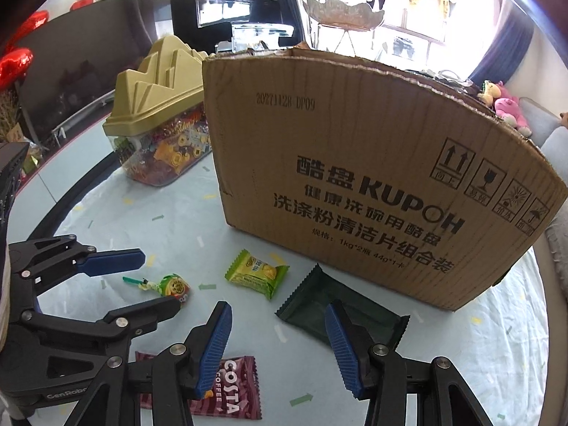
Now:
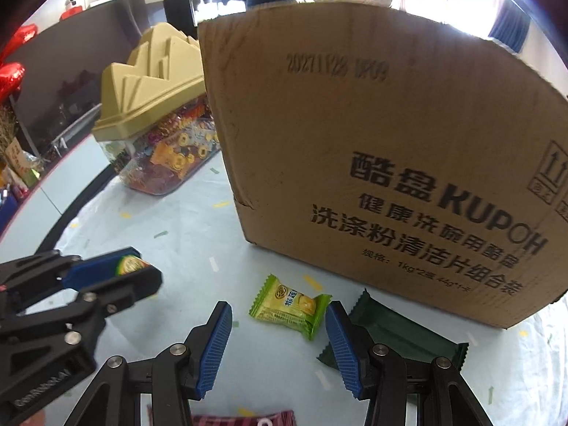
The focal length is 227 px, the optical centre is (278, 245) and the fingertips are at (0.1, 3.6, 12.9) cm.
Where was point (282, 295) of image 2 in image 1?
[251, 264]
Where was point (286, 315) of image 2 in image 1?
[253, 278]
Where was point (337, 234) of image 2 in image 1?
[292, 217]
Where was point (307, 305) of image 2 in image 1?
[269, 272]
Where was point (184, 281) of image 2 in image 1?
[176, 254]
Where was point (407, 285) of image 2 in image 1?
[351, 261]
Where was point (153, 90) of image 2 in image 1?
[160, 97]
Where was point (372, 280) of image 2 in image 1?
[323, 257]
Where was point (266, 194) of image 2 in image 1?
[242, 186]
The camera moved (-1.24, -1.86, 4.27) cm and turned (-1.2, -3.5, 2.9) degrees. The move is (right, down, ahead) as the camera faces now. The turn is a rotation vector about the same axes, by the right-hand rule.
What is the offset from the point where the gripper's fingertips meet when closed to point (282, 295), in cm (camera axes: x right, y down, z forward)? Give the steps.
Match in image 1: (251, 264)
Lens distortion: small
Without the rotation = (251, 264) rotated by (1.2, 3.5, -2.9) degrees = (266, 260)
Shift in y = 260 - 295 = -35 px
Pixels from centre = 260 - 245 = 15 px
Depth = (focal length × move down - pixels from centre × move ahead) / shift = (227 × (-1.86) - 15 × 4.27) / (-35) = (-422.22 - 64.05) / (-35) = -486.27 / (-35) = 13.9 cm
Right of the camera = (x - centre x) × depth / focal length = (282 - 278) × 13.9 / 227 = 0.2 cm
Down from the camera = (y - centre y) × depth / focal length = (295 - 245) × 13.9 / 227 = 3.1 cm
Offset = (right, down, depth) - fingertips = (0.2, 3.1, 13.9) - (0.1, 3.6, 12.9) = (0.1, -0.5, 1.0) cm
Would closing now pinch that exact spot? maybe
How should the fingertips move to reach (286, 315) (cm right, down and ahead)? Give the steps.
Match in image 1: (253, 278)
Lens distortion: small
Without the rotation = (253, 278) rotated by (1.2, 3.5, -2.9) degrees = (269, 274)
Shift in y = 274 - 315 = -41 px
Pixels from centre = 274 - 245 = 29 px
Depth = (focal length × move down - pixels from centre × move ahead) / shift = (227 × (-1.86) - 29 × 4.27) / (-41) = (-422.22 - 123.83) / (-41) = -546.05 / (-41) = 13.3 cm
Right of the camera ≈ 0.5 cm
Down from the camera ≈ 4.3 cm
Offset = (right, down, depth) - fingertips = (0.5, 4.3, 13.3) - (0.1, 3.6, 12.9) = (0.4, 0.7, 0.4) cm
Would closing now pinch that exact spot? yes
